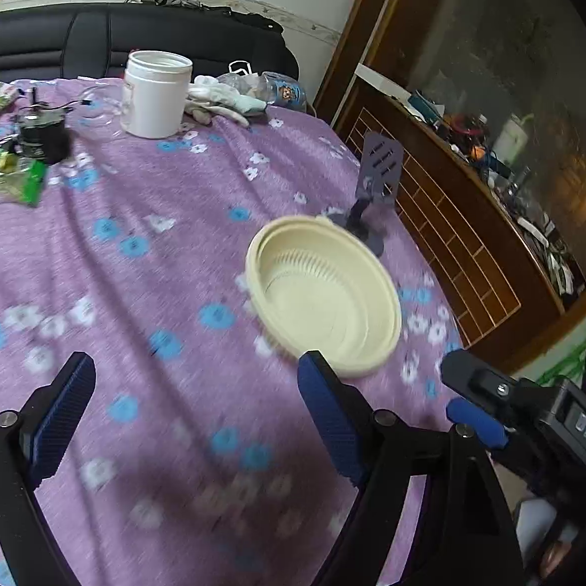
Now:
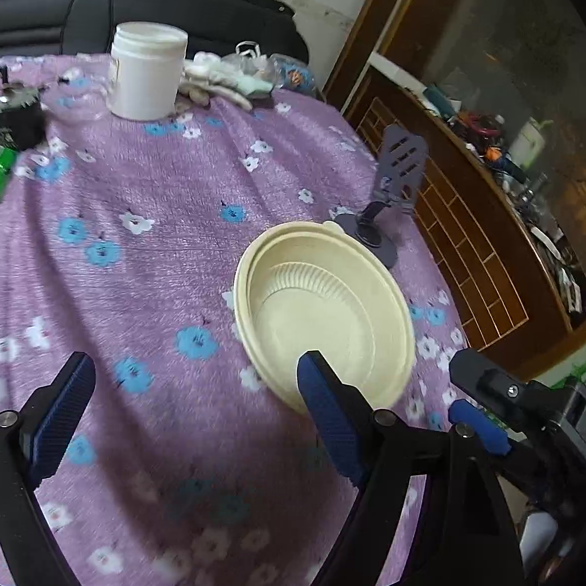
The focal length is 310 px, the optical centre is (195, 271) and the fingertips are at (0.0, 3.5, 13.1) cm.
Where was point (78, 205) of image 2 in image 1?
[109, 208]
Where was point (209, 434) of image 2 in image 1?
[233, 392]
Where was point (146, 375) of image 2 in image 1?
[177, 343]
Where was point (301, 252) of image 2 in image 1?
[298, 243]
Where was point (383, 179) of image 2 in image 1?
[366, 179]
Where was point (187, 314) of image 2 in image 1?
[207, 293]
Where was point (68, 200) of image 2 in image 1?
[100, 204]
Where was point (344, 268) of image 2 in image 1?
[336, 256]
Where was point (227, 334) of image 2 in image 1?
[241, 309]
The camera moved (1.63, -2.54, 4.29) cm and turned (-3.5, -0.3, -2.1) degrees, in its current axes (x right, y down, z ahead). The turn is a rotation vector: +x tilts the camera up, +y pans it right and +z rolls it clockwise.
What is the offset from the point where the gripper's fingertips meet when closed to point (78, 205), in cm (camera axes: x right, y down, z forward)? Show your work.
Same point in image 1: (109, 208)
Lens distortion: too large to triangulate
Estimated depth ≈ 22.5 cm
Right of the camera ≈ -9.1 cm
Down from the camera ≈ -5.1 cm
From the fingertips = (right, down, depth) - fingertips = (-9.1, -5.1, 22.5) - (0.0, 3.5, 13.1) = (-9.1, -8.6, 9.4) cm
Between the fingers? no
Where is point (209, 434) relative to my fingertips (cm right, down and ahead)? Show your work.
Same point in image 1: (233, 392)
Lens distortion: too large to triangulate
Estimated depth ≈ 16.8 cm
Right of the camera ≈ 0.8 cm
Down from the camera ≈ 9.8 cm
From the fingertips = (right, down, depth) - fingertips = (0.8, 9.8, 16.8) - (0.0, 3.5, 13.1) = (0.8, 6.3, 3.7) cm
Between the fingers? no
